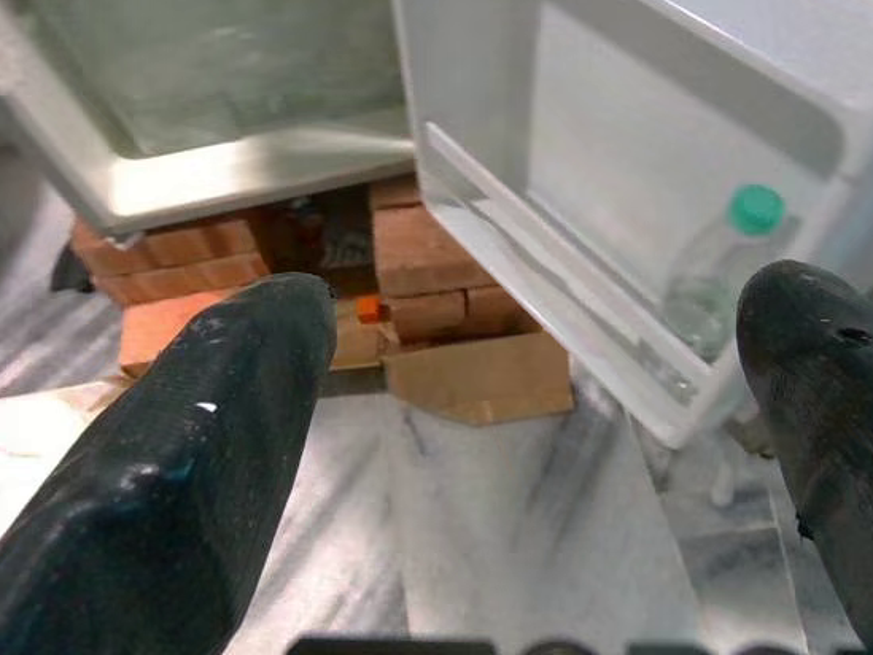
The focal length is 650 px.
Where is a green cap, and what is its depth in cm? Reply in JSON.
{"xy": [756, 209], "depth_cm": 36.0}
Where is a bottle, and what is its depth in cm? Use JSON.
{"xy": [721, 258], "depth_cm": 41.2}
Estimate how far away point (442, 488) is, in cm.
77.3
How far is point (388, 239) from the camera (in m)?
0.75
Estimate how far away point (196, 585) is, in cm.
6.2
